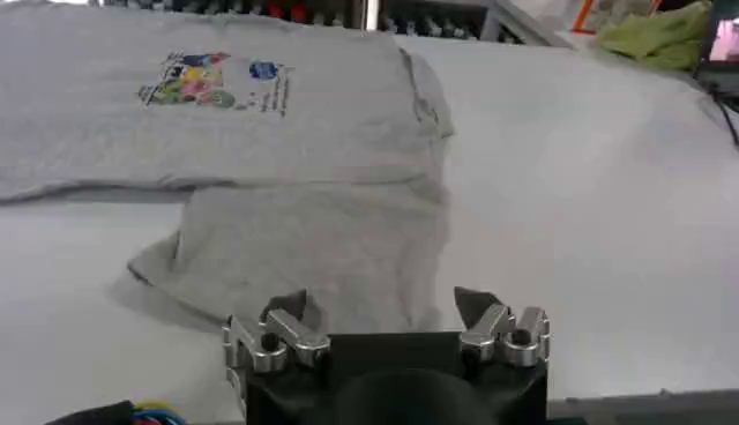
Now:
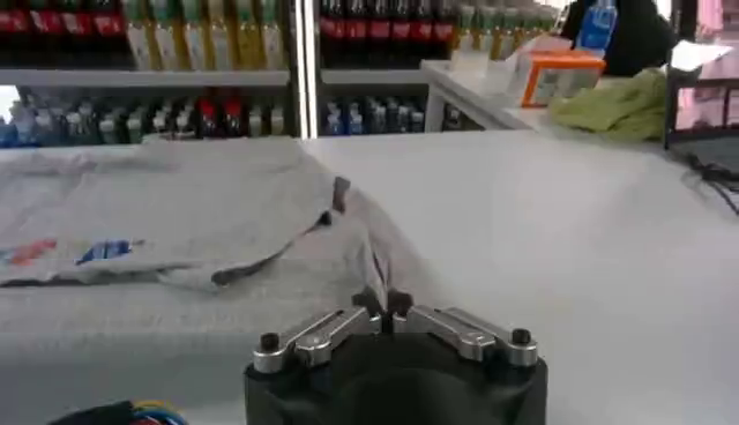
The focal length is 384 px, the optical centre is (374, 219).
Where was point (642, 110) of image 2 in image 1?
[684, 40]
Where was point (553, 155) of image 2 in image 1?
[588, 71]
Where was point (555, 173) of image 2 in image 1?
[585, 84]
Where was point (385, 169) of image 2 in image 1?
[443, 63]
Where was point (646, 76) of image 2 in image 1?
[694, 8]
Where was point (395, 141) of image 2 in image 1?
[453, 44]
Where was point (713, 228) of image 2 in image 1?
[702, 134]
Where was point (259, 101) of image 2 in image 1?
[321, 9]
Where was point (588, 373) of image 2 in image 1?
[566, 189]
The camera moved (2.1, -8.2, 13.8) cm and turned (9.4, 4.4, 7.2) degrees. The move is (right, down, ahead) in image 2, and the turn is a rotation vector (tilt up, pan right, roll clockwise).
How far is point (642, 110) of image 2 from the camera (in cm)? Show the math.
Same point in image 1: (684, 40)
Lens distortion: small
Corrected for the turn = (684, 40) rotated by (-9.4, -4.4, -7.2) degrees = (603, 88)
Shift in x = 603 − 642 = -39 px
Pixels from centre = 603 − 374 = 229 px
Depth = (focal length × move right − pixels from centre × move ahead) / shift = (384 × 2.1 − 229 × 13.8) / (-39) = (806.4 − 3160.2) / (-39) = -2353.8 / (-39) = 60.4 cm
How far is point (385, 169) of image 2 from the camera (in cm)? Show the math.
Same point in image 1: (443, 63)
Lens distortion: small
Corrected for the turn = (443, 63) rotated by (-9.4, -4.4, -7.2) degrees = (395, 128)
Shift in y = 128 − 169 = -41 px
Pixels from centre = 128 − 219 = -91 px
Depth = (focal length × move down − pixels from centre × move ahead) / shift = (384 × (-8.2) − (-91) × 13.8) / (-41) = (-3148.8 − (-1255.8)) / (-41) = -1893 / (-41) = 46.2 cm
